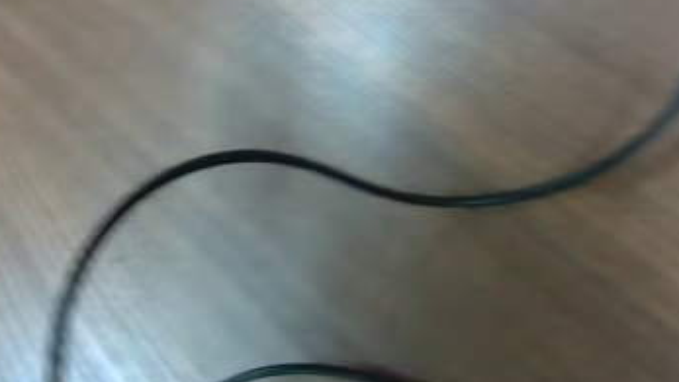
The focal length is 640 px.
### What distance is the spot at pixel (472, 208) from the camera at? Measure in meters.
0.211 m or so.

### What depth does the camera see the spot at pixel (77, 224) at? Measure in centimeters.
I'd say 26.2 cm.

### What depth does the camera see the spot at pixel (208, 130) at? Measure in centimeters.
Somewhere near 25.4 cm.

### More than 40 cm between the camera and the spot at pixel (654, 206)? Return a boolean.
false

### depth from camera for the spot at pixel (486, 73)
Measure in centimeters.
Roughly 22.3 cm.

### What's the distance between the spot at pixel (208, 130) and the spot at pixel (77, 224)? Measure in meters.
0.071 m

